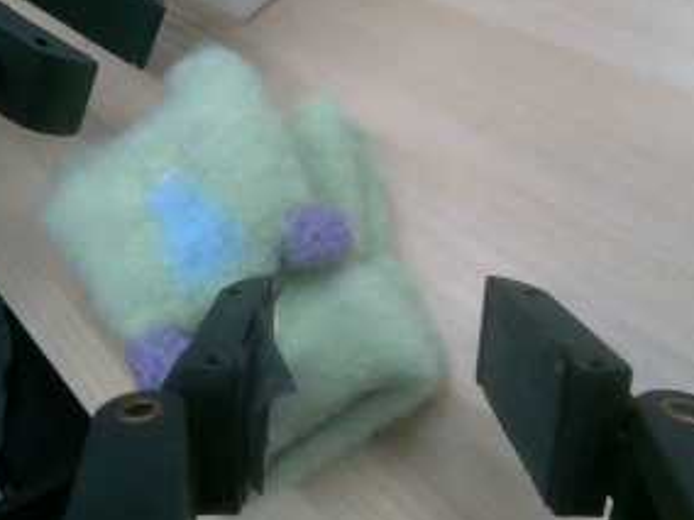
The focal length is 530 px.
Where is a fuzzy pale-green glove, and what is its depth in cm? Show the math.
Location: (257, 247)
Opposite edges: (160, 105), (358, 442)
Span in the image = sqrt((358 - 160)**2 + (442 - 105)**2) = 391 px
True span ~ 10.2 cm
Depth = focal length * true span / span in the image = 530 * 10.2 / 391 = 13.8 cm
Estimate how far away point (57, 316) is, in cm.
18.1
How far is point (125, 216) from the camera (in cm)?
13.5
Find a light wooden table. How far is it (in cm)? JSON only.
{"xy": [646, 135], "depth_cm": 15.4}
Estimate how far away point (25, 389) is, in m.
0.260
